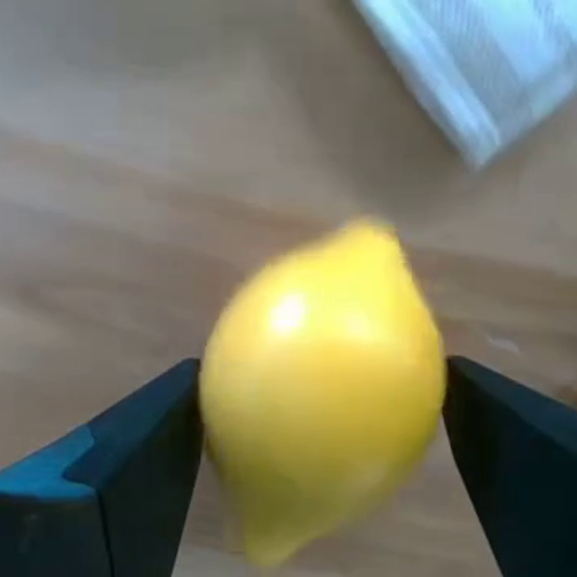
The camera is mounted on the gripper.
How far do I shift left or right to line up with the yellow lemon near <322, 371> in cm?
left: 0.3
Determine the vertical component, in the gripper camera image, of the yellow lemon near <322, 371>'s offset from the gripper's pointing line. Use cm.
up: 1.6
